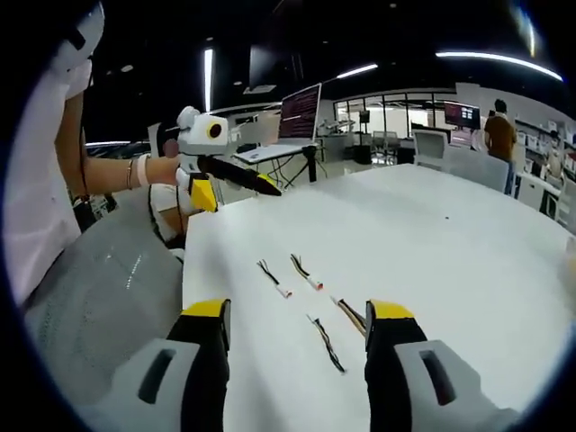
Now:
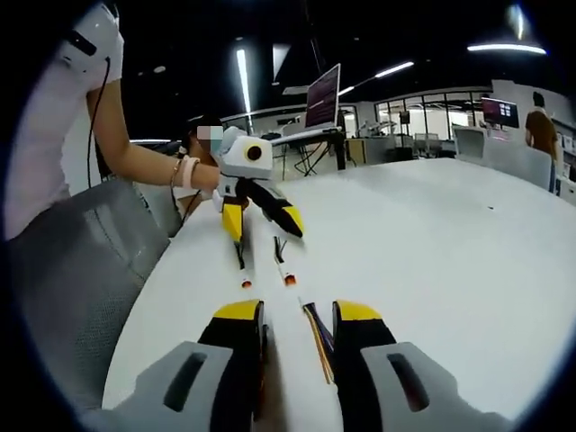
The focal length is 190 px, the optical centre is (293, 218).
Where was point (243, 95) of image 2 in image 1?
[205, 95]
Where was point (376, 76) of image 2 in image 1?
[339, 76]
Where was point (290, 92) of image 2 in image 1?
[251, 91]
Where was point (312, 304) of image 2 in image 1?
[340, 299]
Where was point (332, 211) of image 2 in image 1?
[324, 227]
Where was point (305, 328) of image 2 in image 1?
[341, 314]
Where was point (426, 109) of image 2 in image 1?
[385, 107]
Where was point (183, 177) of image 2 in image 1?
moved
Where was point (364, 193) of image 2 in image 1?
[344, 207]
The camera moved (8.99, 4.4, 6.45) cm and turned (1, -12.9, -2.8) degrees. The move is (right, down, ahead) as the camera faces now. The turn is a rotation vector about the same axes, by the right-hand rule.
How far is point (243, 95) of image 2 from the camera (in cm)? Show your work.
Match in image 1: (205, 95)
Lens distortion: too large to triangulate
Depth by eye ≈ 412.4 cm
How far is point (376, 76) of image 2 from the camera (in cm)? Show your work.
Match in image 1: (339, 76)
Lens distortion: too large to triangulate
Depth by eye ≈ 341.0 cm
